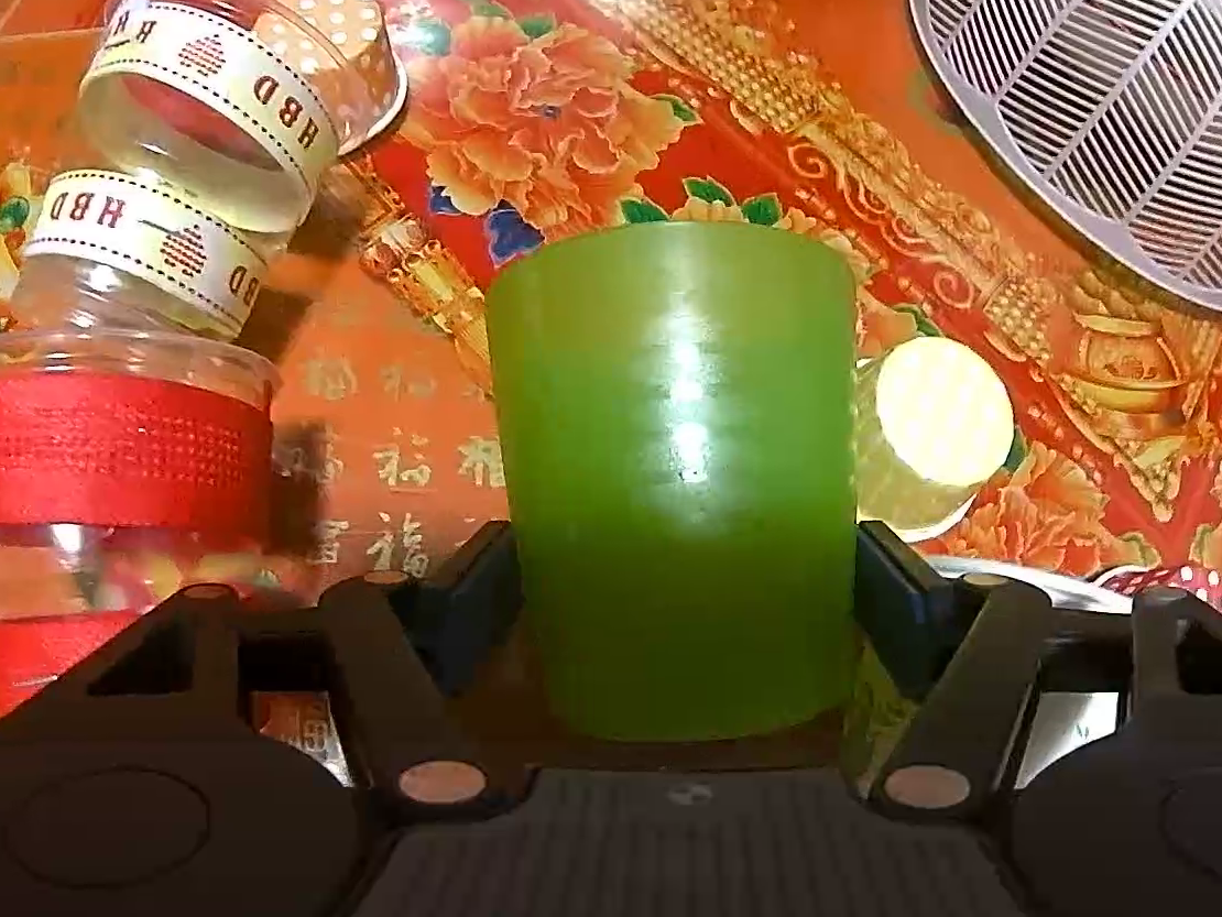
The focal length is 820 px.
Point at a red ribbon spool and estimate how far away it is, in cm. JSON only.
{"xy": [91, 448], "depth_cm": 10.1}
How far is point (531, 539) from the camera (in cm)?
13.4
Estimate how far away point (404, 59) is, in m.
0.232
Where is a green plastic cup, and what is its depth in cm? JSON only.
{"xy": [673, 369], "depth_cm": 12.5}
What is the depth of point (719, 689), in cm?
12.2
